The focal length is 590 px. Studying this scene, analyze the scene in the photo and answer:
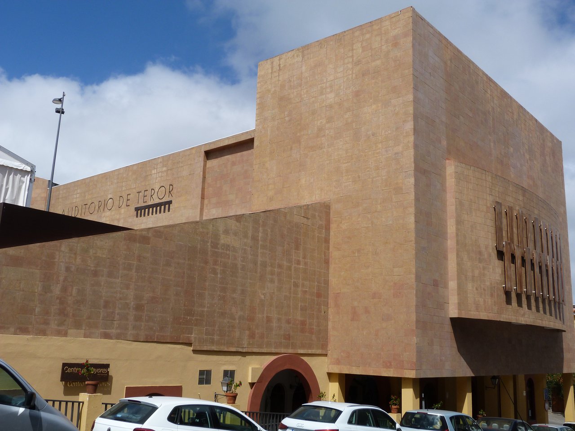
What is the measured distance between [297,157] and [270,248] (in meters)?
5.32

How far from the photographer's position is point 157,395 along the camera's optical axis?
17.1 metres

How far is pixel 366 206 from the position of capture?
22.8 metres

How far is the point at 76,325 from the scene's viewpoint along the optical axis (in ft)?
49.9

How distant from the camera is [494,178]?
80.1 ft

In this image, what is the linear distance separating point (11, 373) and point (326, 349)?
16703 mm

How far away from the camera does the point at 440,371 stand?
2169 cm

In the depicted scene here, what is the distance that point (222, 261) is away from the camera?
19531mm

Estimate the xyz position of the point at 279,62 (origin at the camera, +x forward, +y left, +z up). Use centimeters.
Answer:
(2689, 38, 696)

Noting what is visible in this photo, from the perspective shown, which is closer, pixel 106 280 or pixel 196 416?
pixel 196 416

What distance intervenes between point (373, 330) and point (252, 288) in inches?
190

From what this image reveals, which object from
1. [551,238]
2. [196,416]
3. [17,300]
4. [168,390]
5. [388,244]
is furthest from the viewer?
[551,238]

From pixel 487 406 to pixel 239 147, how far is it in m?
19.6

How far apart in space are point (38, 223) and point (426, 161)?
14.0 metres

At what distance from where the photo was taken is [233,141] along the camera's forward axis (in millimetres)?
28266

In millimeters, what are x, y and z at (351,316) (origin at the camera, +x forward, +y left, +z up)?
(22547, -2419, -3855)

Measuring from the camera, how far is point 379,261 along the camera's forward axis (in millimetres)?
22094

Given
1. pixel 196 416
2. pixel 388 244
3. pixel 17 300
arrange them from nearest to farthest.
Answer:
1. pixel 196 416
2. pixel 17 300
3. pixel 388 244

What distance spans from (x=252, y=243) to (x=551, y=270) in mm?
14754

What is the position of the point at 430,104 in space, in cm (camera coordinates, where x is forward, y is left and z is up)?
(2339, -565, 439)

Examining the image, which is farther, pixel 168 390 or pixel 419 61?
pixel 419 61

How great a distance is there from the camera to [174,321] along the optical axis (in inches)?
696
